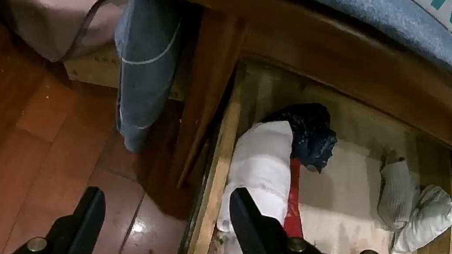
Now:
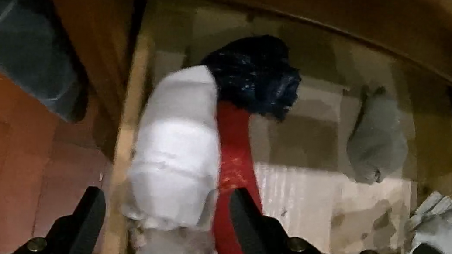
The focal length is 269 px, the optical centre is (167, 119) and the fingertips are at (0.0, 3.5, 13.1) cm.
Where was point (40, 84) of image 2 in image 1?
[144, 113]
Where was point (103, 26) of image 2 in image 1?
[223, 79]
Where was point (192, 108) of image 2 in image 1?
[278, 150]
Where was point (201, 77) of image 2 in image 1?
[284, 129]
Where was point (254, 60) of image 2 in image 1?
[305, 122]
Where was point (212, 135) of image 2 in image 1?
[289, 171]
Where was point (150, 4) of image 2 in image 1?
[243, 67]
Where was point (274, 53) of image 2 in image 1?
[321, 117]
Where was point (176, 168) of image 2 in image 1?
[272, 190]
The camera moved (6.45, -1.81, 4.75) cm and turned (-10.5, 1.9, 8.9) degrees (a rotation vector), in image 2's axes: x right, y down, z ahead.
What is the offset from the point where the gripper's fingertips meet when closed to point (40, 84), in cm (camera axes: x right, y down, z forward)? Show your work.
In image 1: (144, 113)
Lens distortion: too large to triangulate
Estimated depth ≈ 19.6 cm
Right of the camera ≈ -10.0 cm
Down from the camera ≈ -2.8 cm
Offset = (right, down, depth) - fingertips = (-10.0, -2.8, 19.6) - (0.0, 3.5, 13.1) = (-10.0, -6.3, 6.5) cm
Between the fingers? no
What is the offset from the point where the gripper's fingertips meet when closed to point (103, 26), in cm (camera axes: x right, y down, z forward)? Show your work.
In image 1: (223, 79)
Lens distortion: small
With the camera's turn undone = (223, 79) rotated by (10.5, -1.9, -8.9) degrees = (205, 19)
Shift in x = 205 - 103 = 102 px
Pixels from centre = 205 - 167 = 38 px
Depth = (focal length × move right - pixels from centre × move ahead) / shift = (269 × 6.45 - 38 × 4.75) / 102 = (1735.05 - 180.5) / 102 = 1554.55 / 102 = 15.2 cm
Right of the camera ≈ -3.8 cm
Down from the camera ≈ -5.6 cm
Offset = (right, down, depth) - fingertips = (-3.8, -5.6, 15.2) - (0.0, 3.5, 13.1) = (-3.8, -9.1, 2.1) cm
Between the fingers? no
